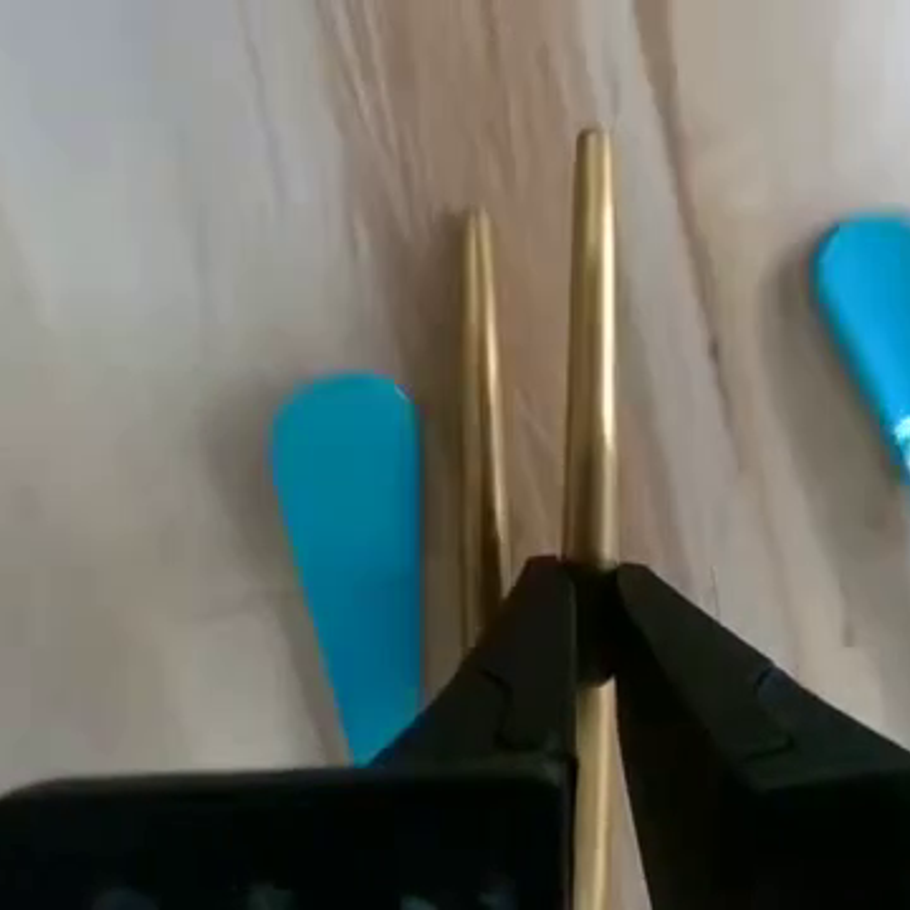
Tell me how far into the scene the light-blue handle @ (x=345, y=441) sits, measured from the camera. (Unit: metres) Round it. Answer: It's about 0.11 meters away.
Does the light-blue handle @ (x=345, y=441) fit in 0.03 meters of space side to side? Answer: yes
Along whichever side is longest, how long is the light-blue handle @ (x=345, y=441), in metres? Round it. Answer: Maybe 0.06 meters.
